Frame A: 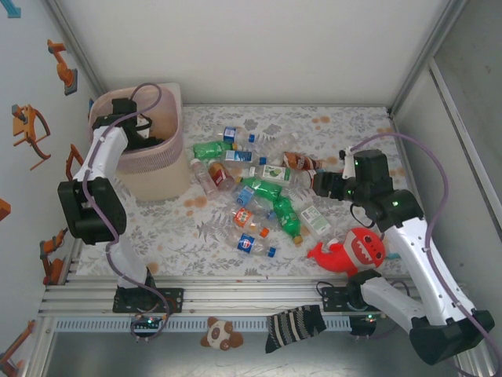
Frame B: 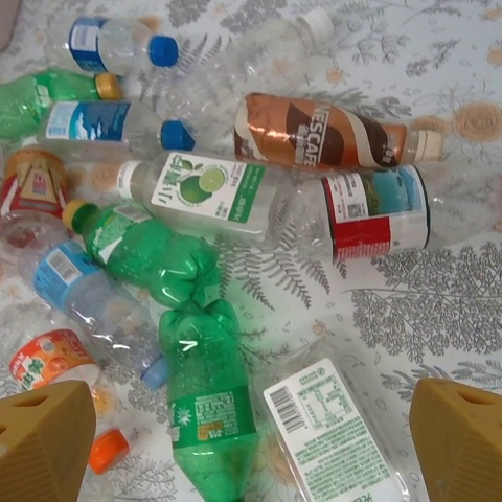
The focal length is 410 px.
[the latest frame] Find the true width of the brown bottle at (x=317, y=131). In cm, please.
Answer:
Approximately 4.8 cm.
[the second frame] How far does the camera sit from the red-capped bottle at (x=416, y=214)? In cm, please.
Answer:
Approximately 27.1 cm.
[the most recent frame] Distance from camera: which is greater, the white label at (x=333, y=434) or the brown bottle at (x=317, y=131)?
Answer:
The brown bottle.
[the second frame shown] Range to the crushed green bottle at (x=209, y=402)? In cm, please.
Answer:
Approximately 27.3 cm.
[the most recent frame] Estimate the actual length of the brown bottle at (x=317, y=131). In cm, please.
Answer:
Approximately 16.3 cm.
